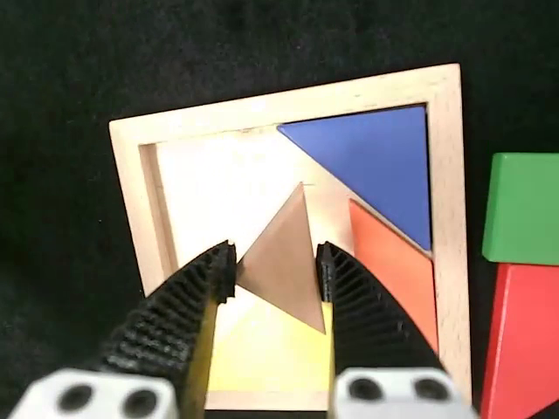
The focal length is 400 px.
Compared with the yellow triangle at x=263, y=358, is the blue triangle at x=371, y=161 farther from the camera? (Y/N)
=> N
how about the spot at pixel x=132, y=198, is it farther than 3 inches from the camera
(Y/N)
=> Y
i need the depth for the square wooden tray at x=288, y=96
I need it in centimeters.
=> Close to 14 centimeters.
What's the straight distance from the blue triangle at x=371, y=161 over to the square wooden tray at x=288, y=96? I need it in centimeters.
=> roughly 4 centimeters
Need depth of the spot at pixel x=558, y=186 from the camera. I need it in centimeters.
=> Estimated at 13 centimeters.
